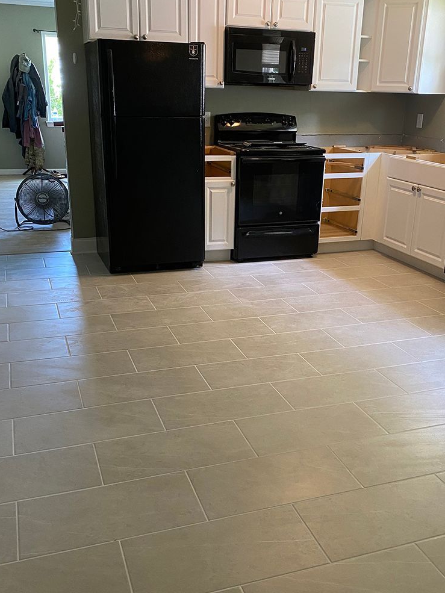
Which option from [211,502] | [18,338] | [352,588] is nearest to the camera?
[352,588]

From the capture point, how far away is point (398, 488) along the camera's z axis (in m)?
2.13

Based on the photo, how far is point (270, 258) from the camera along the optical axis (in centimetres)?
514

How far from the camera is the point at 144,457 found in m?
2.30

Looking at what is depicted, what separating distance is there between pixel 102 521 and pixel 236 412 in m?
0.87

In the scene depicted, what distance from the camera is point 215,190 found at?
483 cm

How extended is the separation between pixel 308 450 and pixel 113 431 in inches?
31.8

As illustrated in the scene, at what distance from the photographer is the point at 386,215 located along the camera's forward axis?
522 cm

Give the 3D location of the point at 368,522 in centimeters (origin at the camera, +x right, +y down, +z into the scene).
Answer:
(49, 75, 196)

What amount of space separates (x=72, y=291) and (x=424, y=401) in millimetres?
2552

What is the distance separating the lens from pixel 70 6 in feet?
15.5

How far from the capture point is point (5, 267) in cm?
477

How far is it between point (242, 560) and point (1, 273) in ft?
11.4

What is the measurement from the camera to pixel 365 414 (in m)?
2.65

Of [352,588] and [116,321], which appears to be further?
[116,321]

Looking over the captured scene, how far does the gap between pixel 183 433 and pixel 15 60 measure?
326 inches

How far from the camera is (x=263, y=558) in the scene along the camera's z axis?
5.87 feet

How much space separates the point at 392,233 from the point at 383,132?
127 centimetres

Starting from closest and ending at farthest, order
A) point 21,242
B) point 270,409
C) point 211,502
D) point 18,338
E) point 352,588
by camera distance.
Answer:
point 352,588 → point 211,502 → point 270,409 → point 18,338 → point 21,242

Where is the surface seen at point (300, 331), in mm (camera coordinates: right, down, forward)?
(472, 212, 3583)

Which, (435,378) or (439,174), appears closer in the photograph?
(435,378)

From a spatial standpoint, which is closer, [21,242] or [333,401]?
[333,401]

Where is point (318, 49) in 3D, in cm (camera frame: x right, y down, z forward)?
(81, -206, 505)
